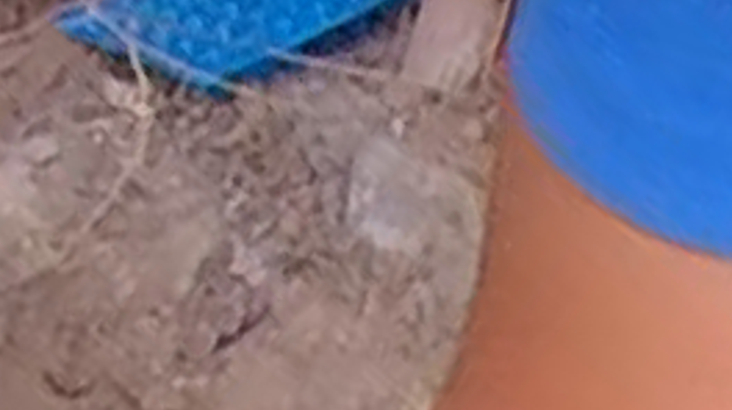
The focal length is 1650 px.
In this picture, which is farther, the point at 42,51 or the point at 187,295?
the point at 42,51

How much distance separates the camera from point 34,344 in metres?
1.18

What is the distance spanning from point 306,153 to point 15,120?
263 mm

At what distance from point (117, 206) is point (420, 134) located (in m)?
0.24

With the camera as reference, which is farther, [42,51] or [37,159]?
[42,51]

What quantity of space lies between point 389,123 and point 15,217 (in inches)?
11.86

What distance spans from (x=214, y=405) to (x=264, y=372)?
0.05 meters

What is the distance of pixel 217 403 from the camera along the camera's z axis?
117.6 centimetres

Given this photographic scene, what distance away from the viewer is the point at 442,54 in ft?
4.39

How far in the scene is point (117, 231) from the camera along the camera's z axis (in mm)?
1296

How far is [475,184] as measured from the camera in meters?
1.24

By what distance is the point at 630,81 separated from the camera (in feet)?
0.89

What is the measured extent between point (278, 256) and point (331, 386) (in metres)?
0.15

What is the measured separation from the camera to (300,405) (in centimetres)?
117.0

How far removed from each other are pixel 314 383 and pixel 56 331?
7.47 inches

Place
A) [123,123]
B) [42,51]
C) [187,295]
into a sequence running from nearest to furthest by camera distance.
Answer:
1. [187,295]
2. [123,123]
3. [42,51]

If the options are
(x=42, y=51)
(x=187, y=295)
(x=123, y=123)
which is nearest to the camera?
(x=187, y=295)

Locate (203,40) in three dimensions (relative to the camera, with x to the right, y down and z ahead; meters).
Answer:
(-0.150, -0.153, 1.530)

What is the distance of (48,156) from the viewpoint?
135.5 cm

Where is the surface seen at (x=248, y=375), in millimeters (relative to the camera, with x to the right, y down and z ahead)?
(-85, 123, 1202)

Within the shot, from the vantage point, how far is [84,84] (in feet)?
4.82

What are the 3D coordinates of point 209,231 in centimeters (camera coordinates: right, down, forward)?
(-12.4, 2.1, 131.4)
